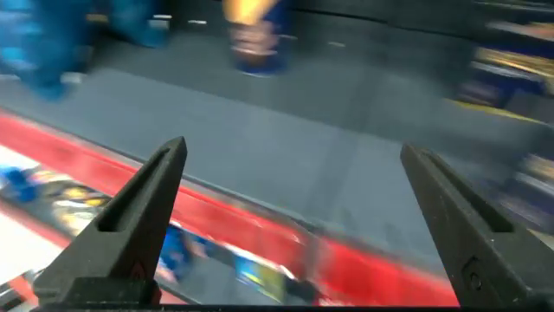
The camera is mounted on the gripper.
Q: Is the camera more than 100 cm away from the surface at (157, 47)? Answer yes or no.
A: No.
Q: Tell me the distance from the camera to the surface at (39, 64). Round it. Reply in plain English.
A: The scene depth at the surface at (39, 64) is 34 cm.
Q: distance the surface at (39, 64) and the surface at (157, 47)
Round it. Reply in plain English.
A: The estimated distance from the surface at (157, 47) to the surface at (39, 64) is 16 cm.
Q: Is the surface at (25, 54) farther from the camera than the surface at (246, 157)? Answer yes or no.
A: Yes.
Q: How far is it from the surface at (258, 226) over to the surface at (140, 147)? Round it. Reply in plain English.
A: The vector from the surface at (258, 226) to the surface at (140, 147) has a length of 15 cm.
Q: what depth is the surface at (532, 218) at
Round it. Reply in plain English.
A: The surface at (532, 218) appears at a camera distance of 24 cm.
